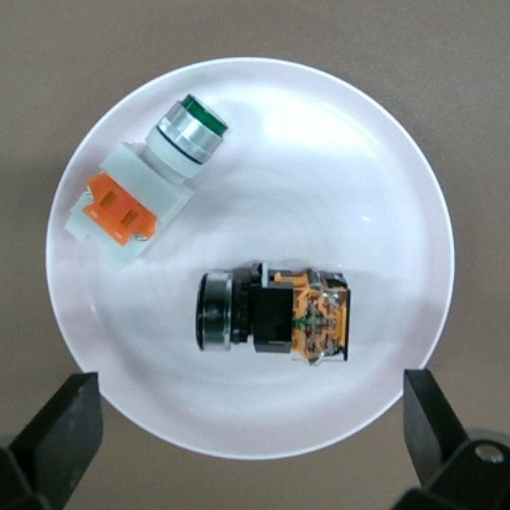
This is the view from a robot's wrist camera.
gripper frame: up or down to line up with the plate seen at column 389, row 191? up
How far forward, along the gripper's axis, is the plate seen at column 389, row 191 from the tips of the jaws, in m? 0.083 metres
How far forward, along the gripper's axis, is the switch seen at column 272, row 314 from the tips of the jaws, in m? 0.061 metres
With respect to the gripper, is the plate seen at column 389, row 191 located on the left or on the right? right
